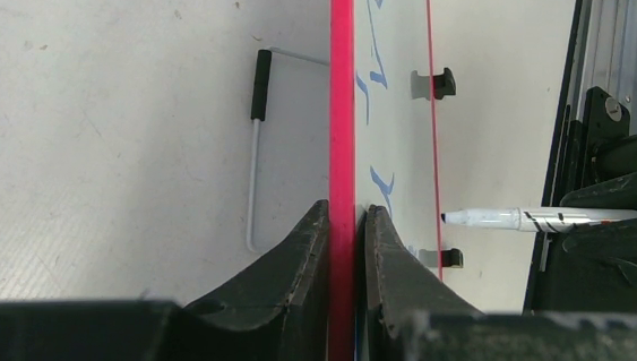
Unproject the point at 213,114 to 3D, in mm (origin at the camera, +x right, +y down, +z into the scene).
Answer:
(-72, -46, 346)

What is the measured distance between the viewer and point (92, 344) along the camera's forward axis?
0.114ft

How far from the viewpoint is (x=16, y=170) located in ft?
0.964

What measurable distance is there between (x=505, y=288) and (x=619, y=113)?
27.3 centimetres

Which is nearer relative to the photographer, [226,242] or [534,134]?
[226,242]

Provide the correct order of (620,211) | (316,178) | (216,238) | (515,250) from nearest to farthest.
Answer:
1. (620,211)
2. (216,238)
3. (316,178)
4. (515,250)

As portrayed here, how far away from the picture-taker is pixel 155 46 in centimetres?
33.7

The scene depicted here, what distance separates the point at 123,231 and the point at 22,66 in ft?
0.375

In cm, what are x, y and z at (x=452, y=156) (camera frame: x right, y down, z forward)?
(12.0, -2.1, 42.8)

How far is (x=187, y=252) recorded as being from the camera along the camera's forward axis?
0.324 meters

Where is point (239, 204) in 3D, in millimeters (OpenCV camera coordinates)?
(-53, 16, 343)

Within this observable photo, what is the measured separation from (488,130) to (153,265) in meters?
0.314

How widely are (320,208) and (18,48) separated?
25.9 cm

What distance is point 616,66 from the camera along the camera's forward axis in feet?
1.850

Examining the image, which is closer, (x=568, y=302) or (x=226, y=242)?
(x=226, y=242)

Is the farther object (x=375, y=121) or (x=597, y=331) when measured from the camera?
(x=375, y=121)

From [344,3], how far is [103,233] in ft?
0.762

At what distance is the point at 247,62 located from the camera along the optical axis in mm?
364

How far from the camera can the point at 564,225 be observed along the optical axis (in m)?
0.183

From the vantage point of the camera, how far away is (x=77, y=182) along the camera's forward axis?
0.305m

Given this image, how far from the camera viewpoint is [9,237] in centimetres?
28.8

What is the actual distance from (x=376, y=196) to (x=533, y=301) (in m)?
0.361

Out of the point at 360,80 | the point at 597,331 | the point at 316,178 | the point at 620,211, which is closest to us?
the point at 597,331
